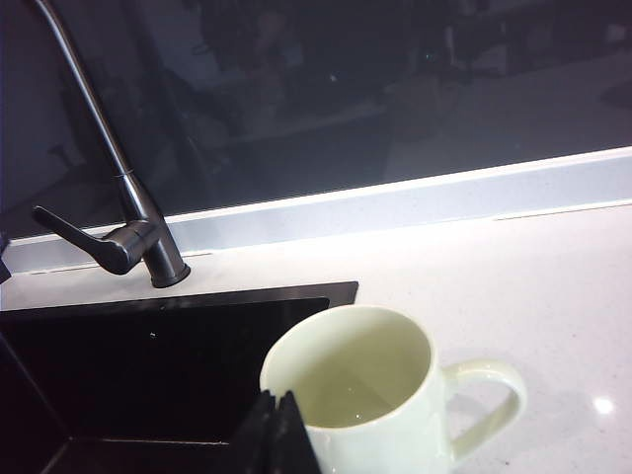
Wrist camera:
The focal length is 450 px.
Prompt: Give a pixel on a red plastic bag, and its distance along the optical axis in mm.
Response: There isn't a red plastic bag in this view.

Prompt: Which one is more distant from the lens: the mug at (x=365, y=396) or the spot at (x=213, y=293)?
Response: the spot at (x=213, y=293)

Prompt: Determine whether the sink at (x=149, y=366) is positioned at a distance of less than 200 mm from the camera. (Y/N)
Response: N

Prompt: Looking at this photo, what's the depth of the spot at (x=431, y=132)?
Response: 494 mm

